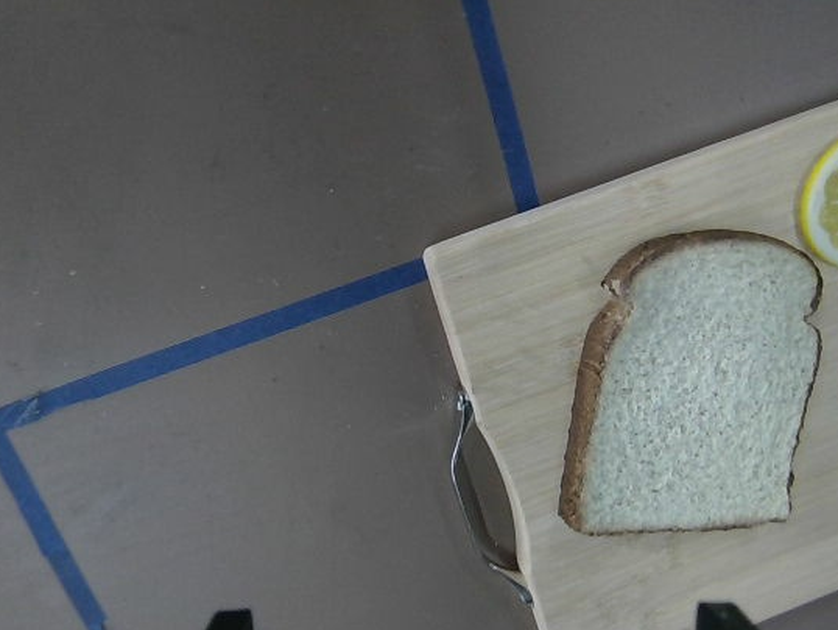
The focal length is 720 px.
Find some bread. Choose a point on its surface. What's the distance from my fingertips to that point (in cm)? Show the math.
Where the fingertips would meet: pixel (469, 621), depth: about 16.0 cm
Bread: pixel (698, 364), depth: about 30.6 cm
Forward = object depth - fingertip depth = 30.6 - 16.0 = 14.6 cm
Right of the fingertips: about 10.7 cm
Down from the fingertips: about -5.6 cm
Total distance = sqrt(forward^2 + right^2 + down^2) = sqrt(14.6^2 + 10.7^2 + (-5.6)^2) = 18.9 cm
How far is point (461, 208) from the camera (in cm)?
29.6
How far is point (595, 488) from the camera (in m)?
0.32
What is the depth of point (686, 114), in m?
0.30
